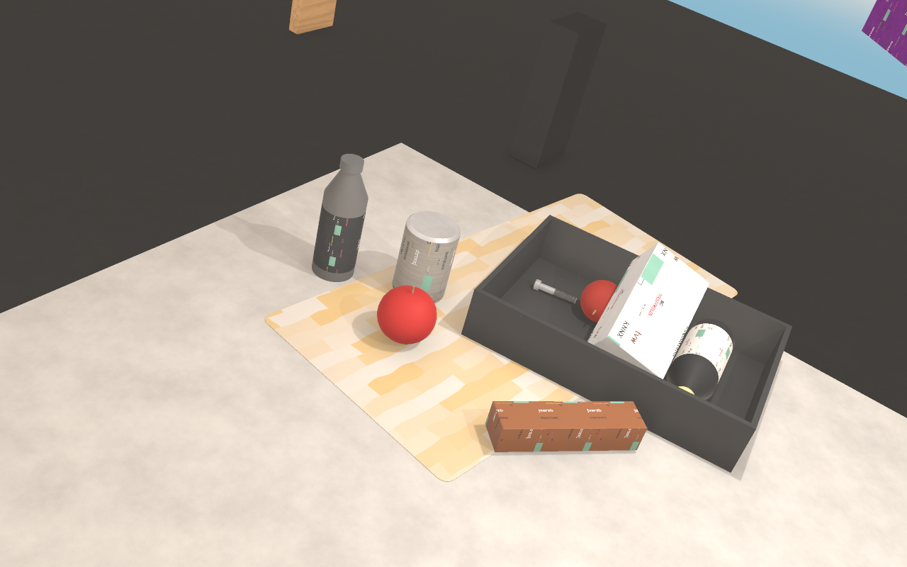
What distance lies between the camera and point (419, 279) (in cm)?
121.3

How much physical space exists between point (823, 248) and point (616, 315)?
2.439m

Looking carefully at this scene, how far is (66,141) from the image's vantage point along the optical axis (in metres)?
2.744

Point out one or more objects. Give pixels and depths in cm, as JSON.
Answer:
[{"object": "bottle", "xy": [702, 358], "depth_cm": 117.3}, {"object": "can", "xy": [427, 253], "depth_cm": 118.9}]

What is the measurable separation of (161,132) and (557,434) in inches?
87.99

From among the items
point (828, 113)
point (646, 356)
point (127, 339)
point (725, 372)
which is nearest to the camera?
point (127, 339)

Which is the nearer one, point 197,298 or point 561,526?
point 561,526

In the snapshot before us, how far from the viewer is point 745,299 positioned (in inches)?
113.75

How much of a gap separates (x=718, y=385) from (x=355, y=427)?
1.703 feet

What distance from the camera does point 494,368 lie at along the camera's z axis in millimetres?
1169

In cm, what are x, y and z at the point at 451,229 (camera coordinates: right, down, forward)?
(-0.2, -7.1, 120.5)

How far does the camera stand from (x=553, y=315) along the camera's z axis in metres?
1.287

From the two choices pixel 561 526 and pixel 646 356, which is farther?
pixel 646 356

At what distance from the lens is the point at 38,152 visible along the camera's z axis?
8.740ft

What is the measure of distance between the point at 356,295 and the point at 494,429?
29.4cm

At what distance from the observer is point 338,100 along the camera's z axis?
3390 millimetres

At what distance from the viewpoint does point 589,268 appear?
53.98 inches

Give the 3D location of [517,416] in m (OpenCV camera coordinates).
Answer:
(0.074, 0.153, 1.046)
